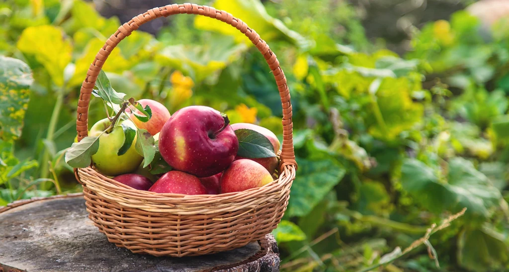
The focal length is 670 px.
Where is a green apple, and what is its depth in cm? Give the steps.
Position in the image: (112, 149)
Endpoints: (102, 119), (123, 173)
Size in the image = sqrt((123 - 102)^2 + (173 - 119)^2) = 58 px
True size: about 6.0 cm
Depth = focal length * true size / size in the image = 670 * 6.0 / 58 = 69.3 cm
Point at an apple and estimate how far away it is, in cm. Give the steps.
Position in the image: (198, 141)
Endpoints: (160, 134), (237, 148)
Size in the image = sqrt((237 - 160)^2 + (148 - 134)^2) = 78 px
True size: about 7.9 cm
Depth = focal length * true size / size in the image = 670 * 7.9 / 78 = 67.9 cm
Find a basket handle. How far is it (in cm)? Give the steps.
Position in the image: (198, 11)
Endpoints: (100, 50), (287, 85)
Size in the image = sqrt((287 - 100)^2 + (85 - 50)^2) = 190 px
True size: about 19.2 cm
Depth = focal length * true size / size in the image = 670 * 19.2 / 190 = 67.7 cm
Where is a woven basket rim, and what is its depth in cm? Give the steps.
Position in the image: (169, 196)
Endpoints: (80, 182), (294, 178)
Size in the image = sqrt((294 - 80)^2 + (182 - 178)^2) = 214 px
True size: about 20.5 cm
Depth = focal length * true size / size in the image = 670 * 20.5 / 214 = 64.2 cm
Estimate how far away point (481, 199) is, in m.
1.141
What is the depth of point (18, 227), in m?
0.769
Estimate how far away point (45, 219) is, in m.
0.798
